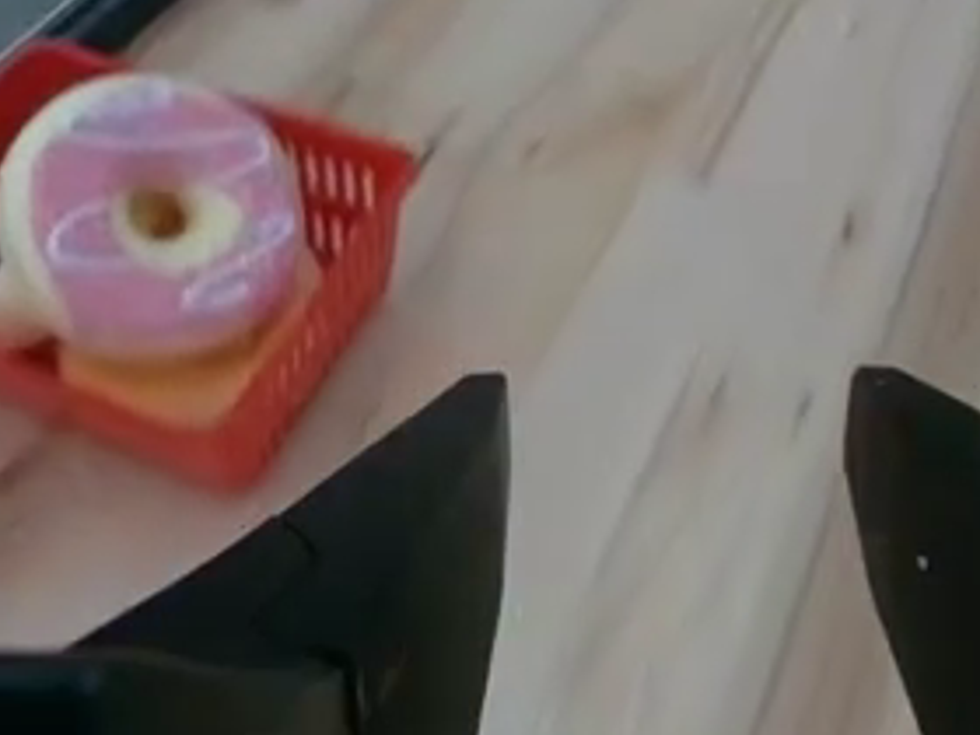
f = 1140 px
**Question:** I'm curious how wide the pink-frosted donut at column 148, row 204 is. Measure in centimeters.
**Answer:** 7.8 cm

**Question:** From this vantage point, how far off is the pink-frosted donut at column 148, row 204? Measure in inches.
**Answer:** 12.4 in

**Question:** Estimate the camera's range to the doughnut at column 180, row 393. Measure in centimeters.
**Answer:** 31.4 cm

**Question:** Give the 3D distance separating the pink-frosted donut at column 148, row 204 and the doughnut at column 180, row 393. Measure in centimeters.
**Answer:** 5.3 cm

